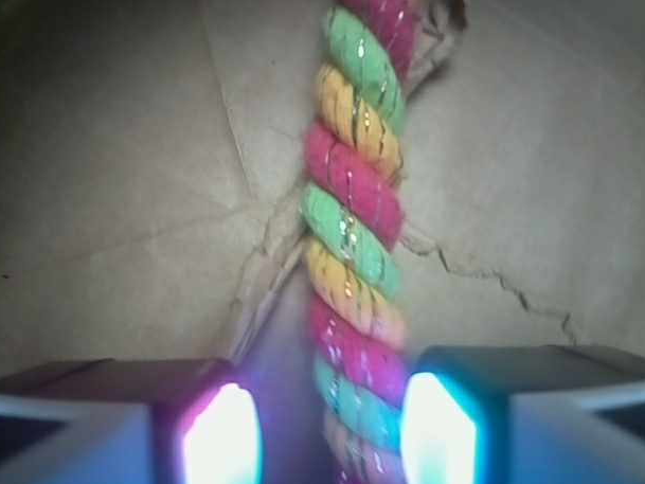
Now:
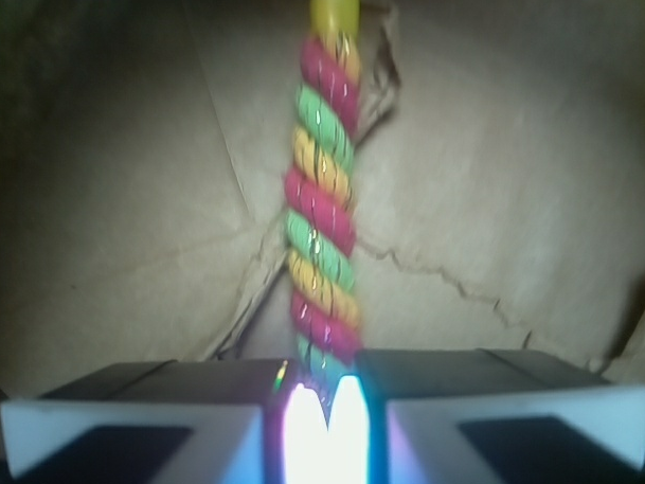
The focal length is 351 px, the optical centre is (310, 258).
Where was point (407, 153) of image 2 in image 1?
[462, 119]
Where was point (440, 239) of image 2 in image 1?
[500, 235]
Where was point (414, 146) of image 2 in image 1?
[472, 111]
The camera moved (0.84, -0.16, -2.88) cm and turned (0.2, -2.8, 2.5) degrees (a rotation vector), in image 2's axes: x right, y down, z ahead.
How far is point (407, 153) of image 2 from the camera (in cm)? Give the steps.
Same point in image 1: (462, 119)
Lens distortion: small
Corrected for the turn = (462, 119) rotated by (-0.2, 2.8, -2.5) degrees = (476, 110)
Shift in x = 476 - 407 = 69 px
Pixels from centre = 476 - 310 = 166 px
Depth = (focal length * move right - pixels from centre * move ahead) / shift = (351 * 0.84 - 166 * (-2.88)) / 69 = (294.84 - (-478.08)) / 69 = 772.92 / 69 = 11.2 cm
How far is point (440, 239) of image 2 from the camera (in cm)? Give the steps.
Same point in image 1: (500, 235)
Lens distortion: small
Corrected for the turn = (500, 235) rotated by (-0.2, 2.8, -2.5) degrees = (522, 227)
Shift in x = 522 - 440 = 82 px
Pixels from centre = 522 - 310 = 212 px
Depth = (focal length * move right - pixels from centre * move ahead) / shift = (351 * 0.84 - 212 * (-2.88)) / 82 = (294.84 - (-610.56)) / 82 = 905.4 / 82 = 11.0 cm
